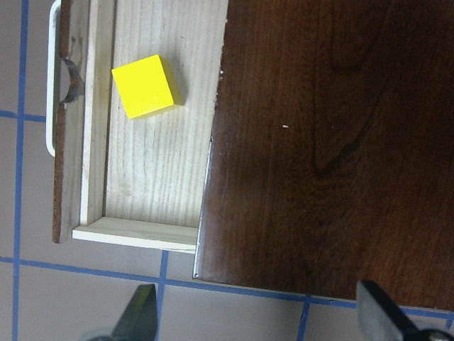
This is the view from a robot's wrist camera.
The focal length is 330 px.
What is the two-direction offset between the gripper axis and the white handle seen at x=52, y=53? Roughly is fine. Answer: left by 20 cm and up by 16 cm
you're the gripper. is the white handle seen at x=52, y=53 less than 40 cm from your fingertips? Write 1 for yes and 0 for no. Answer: 1
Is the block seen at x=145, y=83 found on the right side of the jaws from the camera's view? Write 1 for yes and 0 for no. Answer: 0
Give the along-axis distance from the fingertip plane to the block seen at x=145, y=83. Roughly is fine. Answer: 17 cm
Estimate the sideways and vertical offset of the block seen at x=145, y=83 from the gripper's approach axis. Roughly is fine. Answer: left by 9 cm and up by 12 cm
